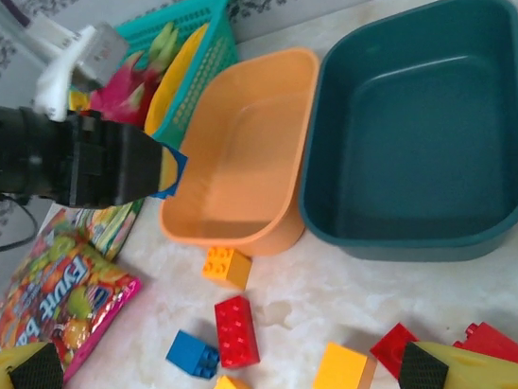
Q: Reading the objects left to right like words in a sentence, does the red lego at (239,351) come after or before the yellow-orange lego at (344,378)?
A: Before.
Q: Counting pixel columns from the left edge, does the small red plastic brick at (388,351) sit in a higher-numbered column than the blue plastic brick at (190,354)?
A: Yes.
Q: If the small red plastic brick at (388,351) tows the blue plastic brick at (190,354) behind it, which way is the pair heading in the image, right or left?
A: Right.
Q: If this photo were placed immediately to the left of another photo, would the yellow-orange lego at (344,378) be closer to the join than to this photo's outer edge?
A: Yes.
